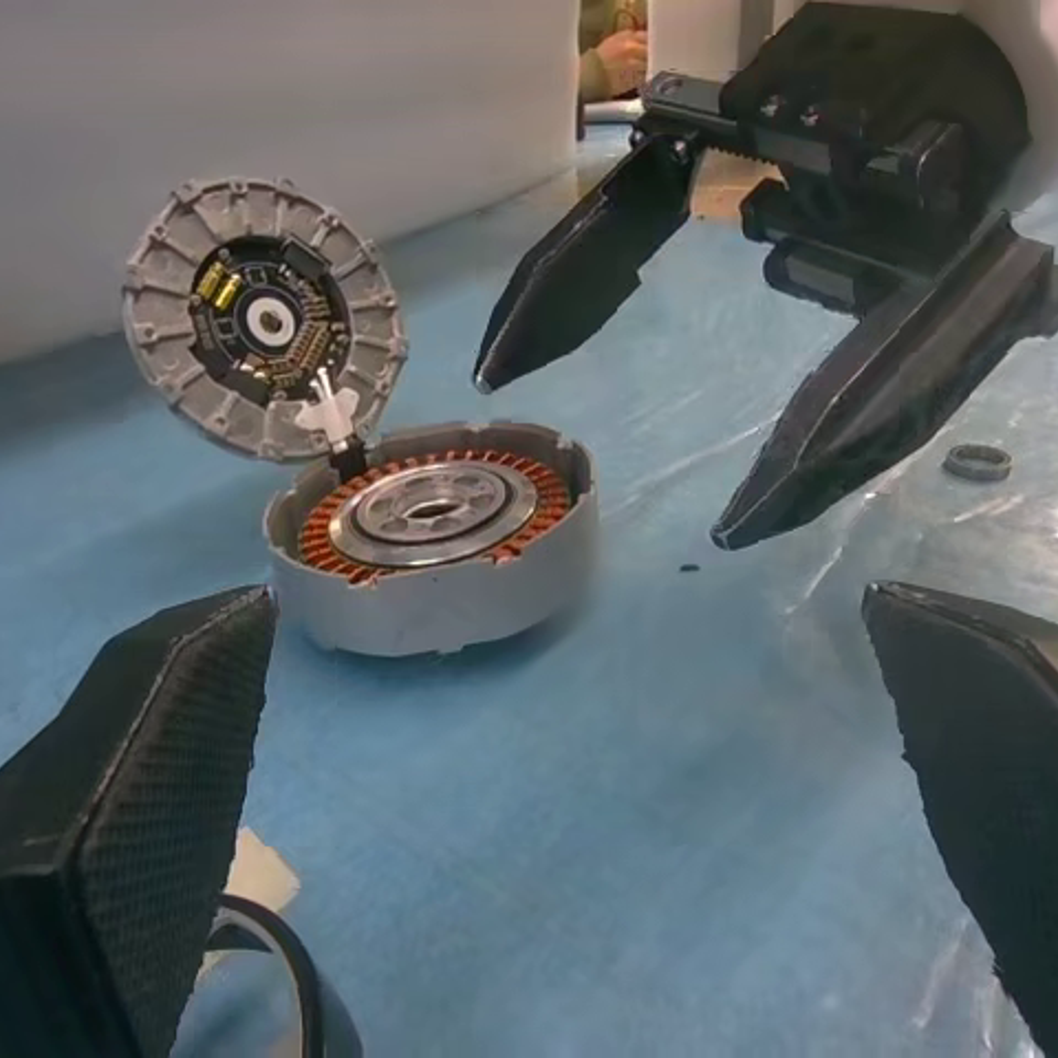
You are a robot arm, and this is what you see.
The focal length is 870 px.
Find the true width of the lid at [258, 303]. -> Approximately 8.5 cm.
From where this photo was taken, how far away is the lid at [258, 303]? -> Approximately 26.1 cm.
